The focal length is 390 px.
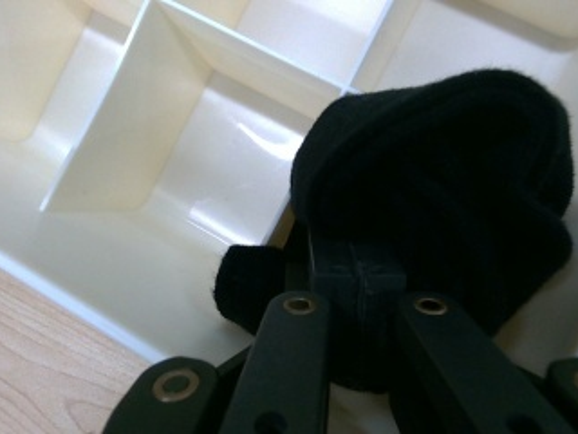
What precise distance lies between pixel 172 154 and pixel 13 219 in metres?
0.065

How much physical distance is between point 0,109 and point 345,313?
0.146 meters

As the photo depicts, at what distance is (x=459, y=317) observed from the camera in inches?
2.62

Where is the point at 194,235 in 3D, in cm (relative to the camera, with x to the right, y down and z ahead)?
(-3.6, 0.7, 15.0)

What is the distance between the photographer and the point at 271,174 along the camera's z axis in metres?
0.146

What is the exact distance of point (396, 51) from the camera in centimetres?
13.9

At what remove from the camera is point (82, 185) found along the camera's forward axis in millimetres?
116

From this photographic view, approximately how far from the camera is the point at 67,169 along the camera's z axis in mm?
108

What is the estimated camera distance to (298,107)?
13.5 centimetres

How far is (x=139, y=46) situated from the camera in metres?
0.108

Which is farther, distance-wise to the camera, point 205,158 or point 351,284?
point 205,158

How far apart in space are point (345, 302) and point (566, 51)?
0.397ft

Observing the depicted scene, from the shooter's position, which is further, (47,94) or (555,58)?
(47,94)

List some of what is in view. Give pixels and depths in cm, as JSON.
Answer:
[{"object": "white divided box", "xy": [132, 272], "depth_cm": 10.4}]

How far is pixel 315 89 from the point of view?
0.090 m

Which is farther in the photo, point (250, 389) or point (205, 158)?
point (205, 158)

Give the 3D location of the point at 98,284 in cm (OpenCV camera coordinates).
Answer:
(-4.2, 1.5, 8.8)

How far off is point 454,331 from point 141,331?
5.8 centimetres
